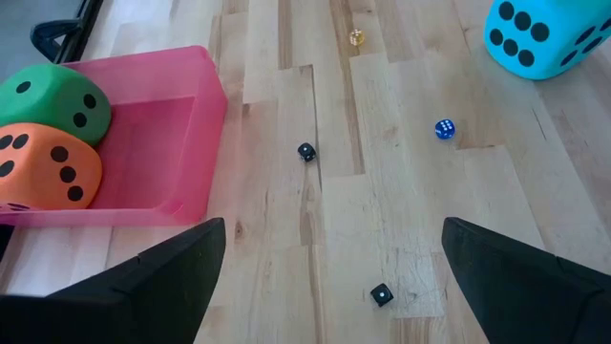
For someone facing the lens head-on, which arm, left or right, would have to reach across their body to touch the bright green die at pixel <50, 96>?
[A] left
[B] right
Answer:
A
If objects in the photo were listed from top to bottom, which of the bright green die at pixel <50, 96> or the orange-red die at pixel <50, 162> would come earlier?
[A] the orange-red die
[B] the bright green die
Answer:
B
